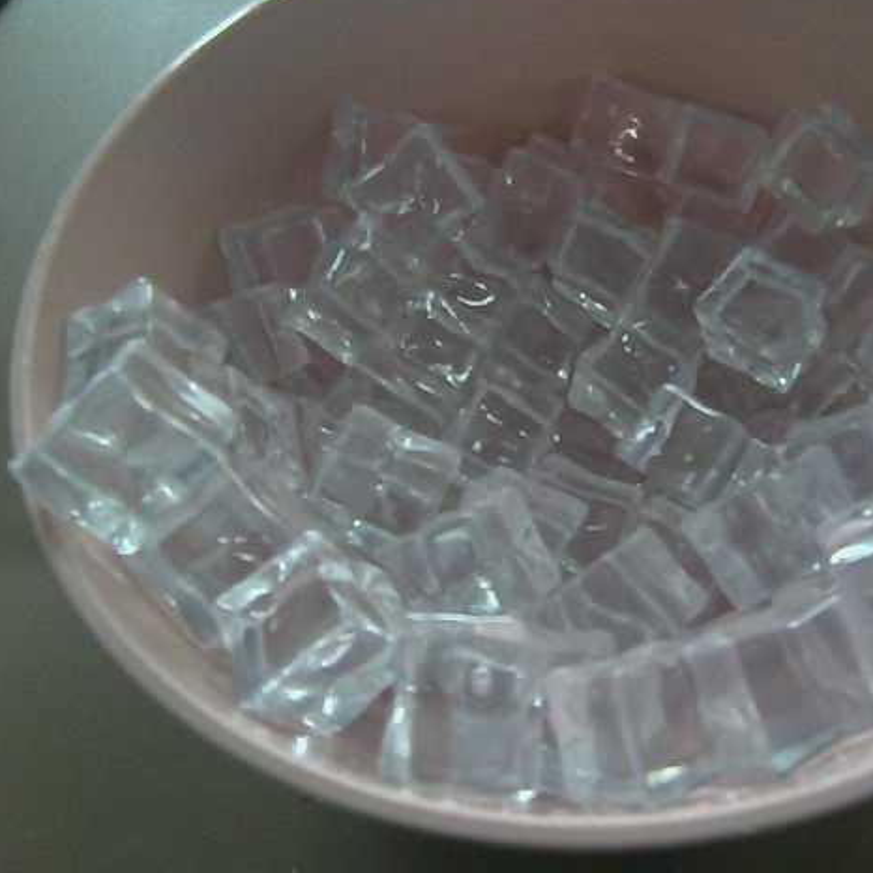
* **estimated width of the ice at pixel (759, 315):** 2.7 centimetres
